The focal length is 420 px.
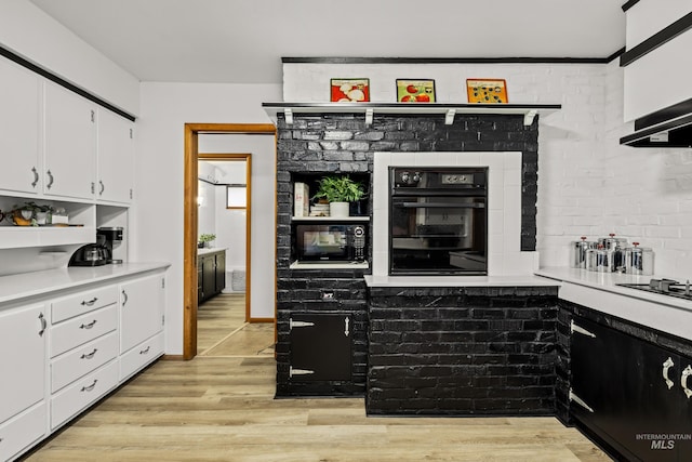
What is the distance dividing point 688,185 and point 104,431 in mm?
3870

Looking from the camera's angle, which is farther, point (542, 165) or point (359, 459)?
point (542, 165)

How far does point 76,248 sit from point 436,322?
2945mm

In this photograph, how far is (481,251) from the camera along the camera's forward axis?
315 centimetres

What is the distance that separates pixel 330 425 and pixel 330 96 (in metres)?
2.36

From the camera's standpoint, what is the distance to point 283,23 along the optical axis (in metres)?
2.79

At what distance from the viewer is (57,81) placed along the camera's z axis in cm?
286

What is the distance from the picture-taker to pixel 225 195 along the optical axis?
8.42m

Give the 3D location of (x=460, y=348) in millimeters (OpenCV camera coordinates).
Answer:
(748, 773, 2770)

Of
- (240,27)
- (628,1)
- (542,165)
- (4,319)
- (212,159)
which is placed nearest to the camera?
(4,319)

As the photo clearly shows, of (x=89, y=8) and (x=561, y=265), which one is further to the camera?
(x=561, y=265)

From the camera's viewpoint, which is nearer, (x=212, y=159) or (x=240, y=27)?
(x=240, y=27)

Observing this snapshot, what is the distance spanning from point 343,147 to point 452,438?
2.05 meters

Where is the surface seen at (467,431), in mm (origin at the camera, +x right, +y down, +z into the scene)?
(741, 1219, 2574)

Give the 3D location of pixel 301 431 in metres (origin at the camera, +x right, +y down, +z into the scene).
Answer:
(-0.27, 1.22, 2.57)

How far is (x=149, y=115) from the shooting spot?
3.91m

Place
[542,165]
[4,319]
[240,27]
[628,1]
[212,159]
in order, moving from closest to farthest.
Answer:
1. [4,319]
2. [628,1]
3. [240,27]
4. [542,165]
5. [212,159]

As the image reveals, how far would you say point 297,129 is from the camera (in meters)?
3.10

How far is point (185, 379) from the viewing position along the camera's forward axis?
3.43 meters

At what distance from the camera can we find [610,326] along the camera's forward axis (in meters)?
2.28

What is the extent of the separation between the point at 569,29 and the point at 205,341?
4.30 meters

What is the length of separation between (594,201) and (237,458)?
3157 millimetres

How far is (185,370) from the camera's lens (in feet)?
11.9
